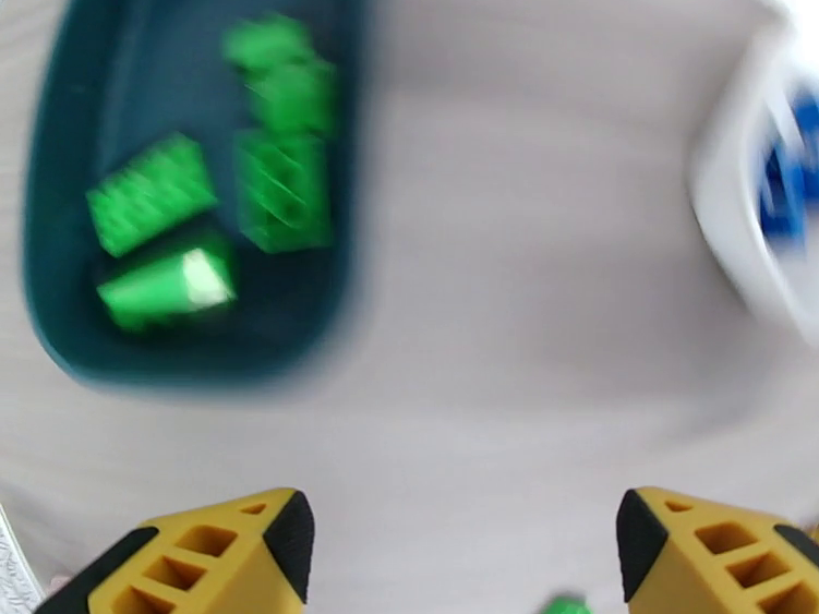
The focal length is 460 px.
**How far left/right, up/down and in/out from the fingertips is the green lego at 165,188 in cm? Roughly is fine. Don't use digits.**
thirteen centimetres left / five centimetres up / twelve centimetres forward

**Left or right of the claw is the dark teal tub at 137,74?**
left

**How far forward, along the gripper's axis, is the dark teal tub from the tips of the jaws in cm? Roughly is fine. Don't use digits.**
fifteen centimetres

